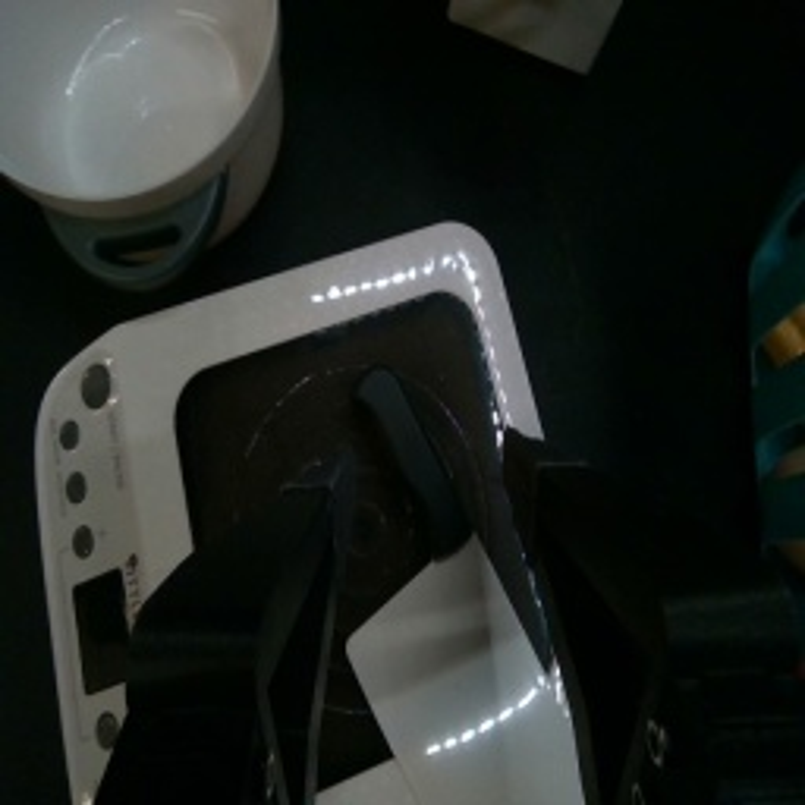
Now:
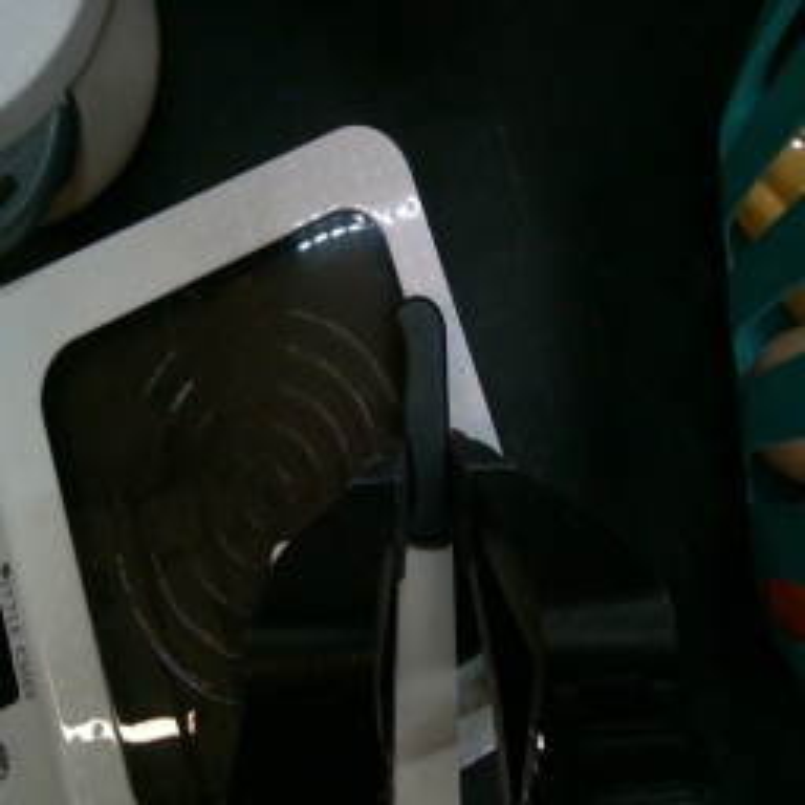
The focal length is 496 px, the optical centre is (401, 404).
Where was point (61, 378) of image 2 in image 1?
[184, 398]
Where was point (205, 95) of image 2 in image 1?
[315, 173]
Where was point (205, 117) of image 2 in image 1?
[314, 191]
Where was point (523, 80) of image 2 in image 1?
[583, 199]
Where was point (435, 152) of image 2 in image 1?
[507, 249]
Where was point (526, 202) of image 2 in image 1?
[582, 302]
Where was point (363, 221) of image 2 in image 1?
[453, 303]
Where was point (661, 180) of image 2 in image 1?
[695, 299]
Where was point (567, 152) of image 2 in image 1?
[617, 264]
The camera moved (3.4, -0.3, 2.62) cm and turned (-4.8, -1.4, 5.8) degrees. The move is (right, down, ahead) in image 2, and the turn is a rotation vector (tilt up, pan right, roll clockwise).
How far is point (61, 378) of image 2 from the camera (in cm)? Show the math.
In image 1: (184, 398)
Lens distortion: small
Corrected for the turn = (184, 398) rotated by (4.8, 1.4, -5.8) degrees = (196, 378)
Shift in x = 196 − 61 = 135 px
Pixels from centre = 196 − 401 = -205 px
Depth = (focal length × move right − pixels from centre × move ahead) / shift = (496 × 3.4 − (-205) × 2.62) / 135 = (1686.4 − (-537.1)) / 135 = 2223.5 / 135 = 16.5 cm
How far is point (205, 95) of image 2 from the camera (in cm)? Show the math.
In image 1: (315, 173)
Lens distortion: small, but non-square pixels can throw off triangulation
Depth by eye ≈ 19.0 cm
